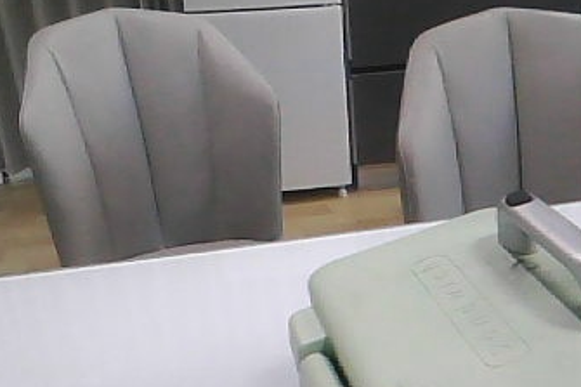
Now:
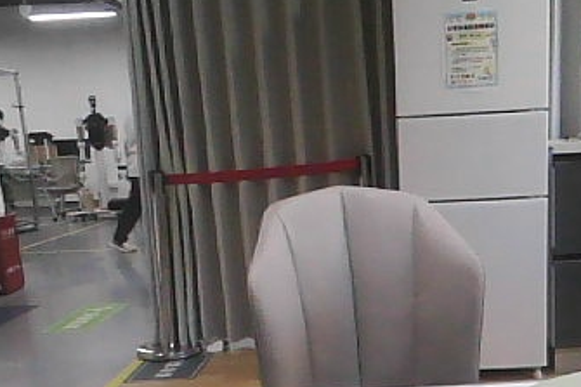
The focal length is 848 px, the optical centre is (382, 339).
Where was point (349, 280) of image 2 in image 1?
[136, 116]
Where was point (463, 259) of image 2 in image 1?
[256, 90]
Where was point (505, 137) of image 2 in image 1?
out of view
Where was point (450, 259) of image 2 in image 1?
[241, 91]
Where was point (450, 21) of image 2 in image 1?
out of view
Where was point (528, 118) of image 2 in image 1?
out of view
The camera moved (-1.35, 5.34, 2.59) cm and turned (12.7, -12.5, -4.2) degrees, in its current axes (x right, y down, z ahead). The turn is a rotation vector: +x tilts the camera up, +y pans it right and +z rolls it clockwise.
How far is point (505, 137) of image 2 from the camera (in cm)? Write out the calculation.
Same point in image 1: out of view, so can't triangulate
Depth by eye ≈ 327.6 cm
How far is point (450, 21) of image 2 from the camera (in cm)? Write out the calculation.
Same point in image 1: out of view, so can't triangulate
Depth by eye ≈ 318.6 cm
